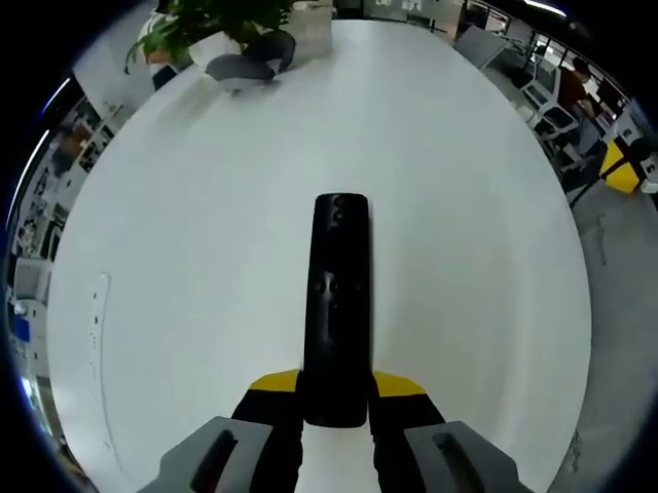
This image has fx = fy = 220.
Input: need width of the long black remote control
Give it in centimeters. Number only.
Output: 3.5
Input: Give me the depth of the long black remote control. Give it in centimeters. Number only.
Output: 10.2
